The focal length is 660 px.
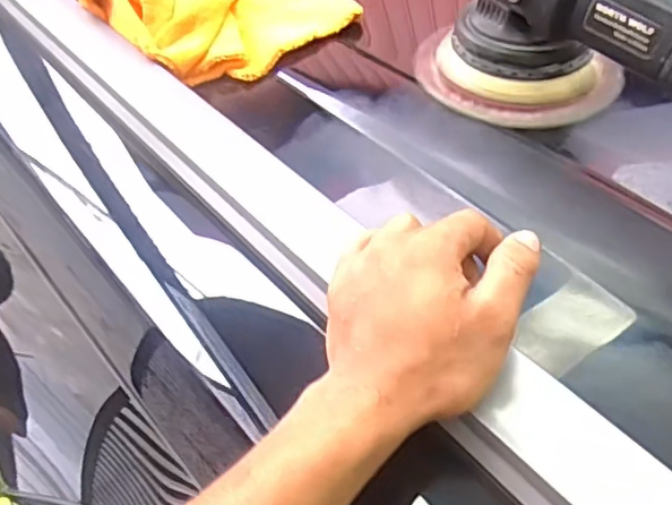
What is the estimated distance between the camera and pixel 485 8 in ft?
1.662

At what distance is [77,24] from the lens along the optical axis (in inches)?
27.08

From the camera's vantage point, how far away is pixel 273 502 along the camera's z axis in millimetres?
269

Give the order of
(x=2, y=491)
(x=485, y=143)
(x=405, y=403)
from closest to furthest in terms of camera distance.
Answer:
(x=405, y=403) < (x=485, y=143) < (x=2, y=491)

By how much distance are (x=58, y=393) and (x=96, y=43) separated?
2.064 ft

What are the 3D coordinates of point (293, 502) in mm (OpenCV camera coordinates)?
(-17, 103, 272)

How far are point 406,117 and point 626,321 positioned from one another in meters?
0.239

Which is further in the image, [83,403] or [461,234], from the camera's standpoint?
[83,403]

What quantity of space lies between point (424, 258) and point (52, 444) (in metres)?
0.948

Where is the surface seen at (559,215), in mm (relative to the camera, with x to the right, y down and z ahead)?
(153, -25, 442)

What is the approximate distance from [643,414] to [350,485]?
0.153 meters

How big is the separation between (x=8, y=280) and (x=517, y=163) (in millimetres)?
928

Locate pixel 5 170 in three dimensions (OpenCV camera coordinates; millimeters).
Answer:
(-524, -130, 1088)

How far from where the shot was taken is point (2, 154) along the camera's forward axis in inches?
42.75

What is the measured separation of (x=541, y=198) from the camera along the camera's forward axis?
45.4 cm

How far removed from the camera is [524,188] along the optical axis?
46.2cm

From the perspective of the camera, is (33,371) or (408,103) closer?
(408,103)

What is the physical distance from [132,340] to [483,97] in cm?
79.7

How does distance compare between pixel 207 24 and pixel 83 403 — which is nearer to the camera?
pixel 207 24

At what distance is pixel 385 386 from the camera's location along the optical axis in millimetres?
298

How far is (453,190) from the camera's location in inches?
18.60

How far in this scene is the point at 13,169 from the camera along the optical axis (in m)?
1.082

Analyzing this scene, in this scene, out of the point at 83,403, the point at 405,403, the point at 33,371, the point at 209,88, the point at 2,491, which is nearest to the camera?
the point at 405,403
